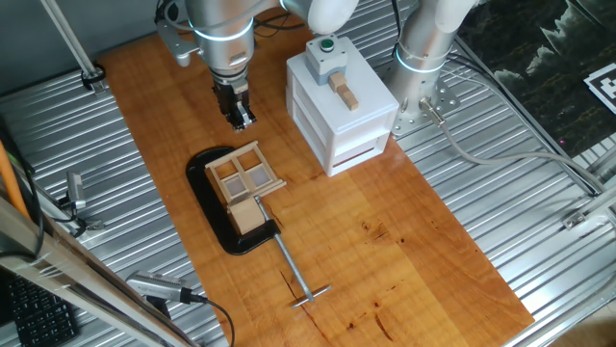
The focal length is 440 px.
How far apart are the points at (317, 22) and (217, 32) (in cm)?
15.3
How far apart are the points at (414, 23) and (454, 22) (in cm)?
8.7
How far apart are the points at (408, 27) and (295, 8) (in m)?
0.452
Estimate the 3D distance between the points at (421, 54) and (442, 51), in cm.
4.9
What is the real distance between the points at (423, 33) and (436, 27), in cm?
3.6
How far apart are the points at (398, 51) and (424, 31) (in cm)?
11.7
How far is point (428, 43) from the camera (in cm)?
100.4
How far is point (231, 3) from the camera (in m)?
0.629
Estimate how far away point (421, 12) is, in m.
0.960
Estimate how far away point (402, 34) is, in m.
1.051
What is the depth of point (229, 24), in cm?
66.0
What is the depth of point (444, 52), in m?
1.042
